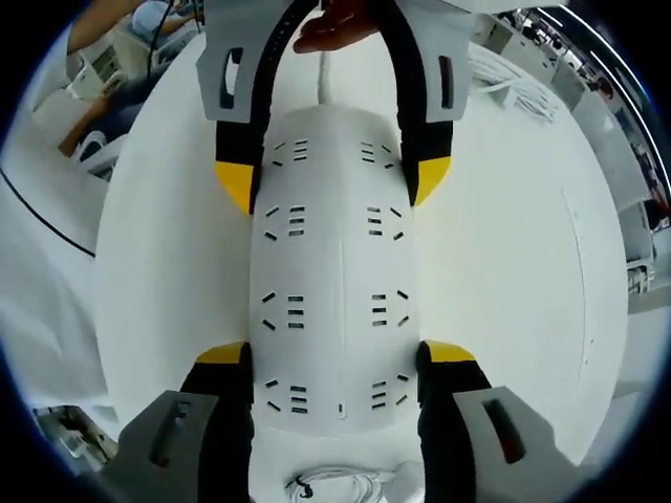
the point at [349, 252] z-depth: 10.6 cm.
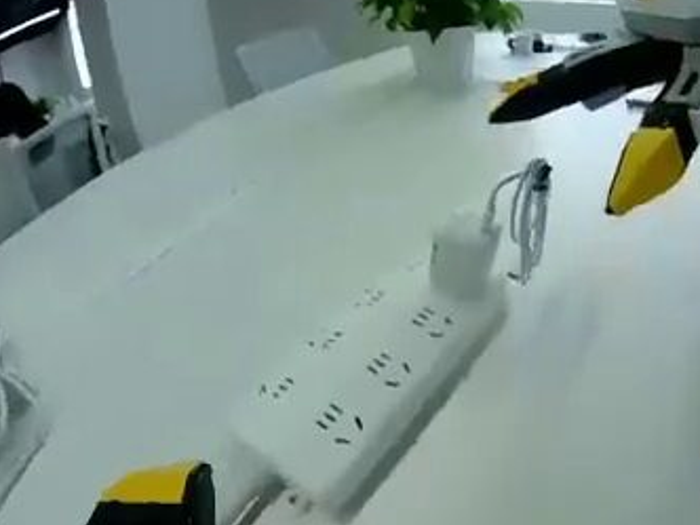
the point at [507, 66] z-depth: 100.4 cm.
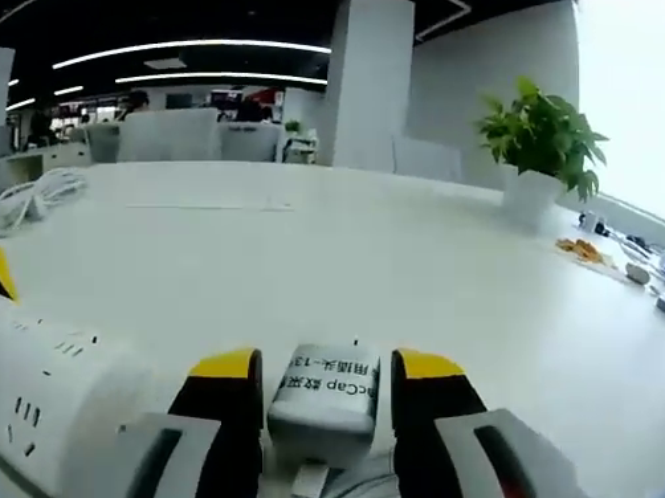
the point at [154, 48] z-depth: 310.0 cm.
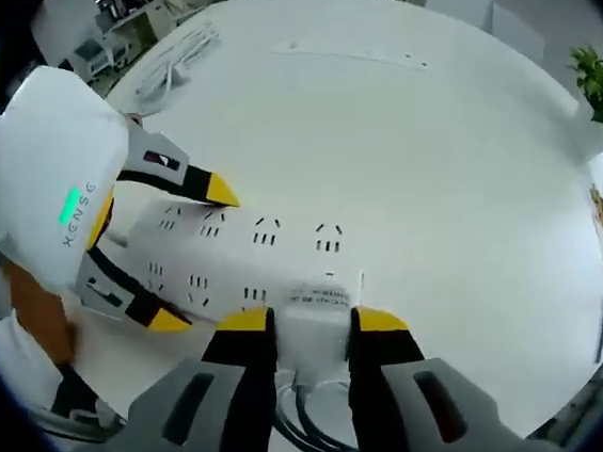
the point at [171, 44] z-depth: 37.7 cm.
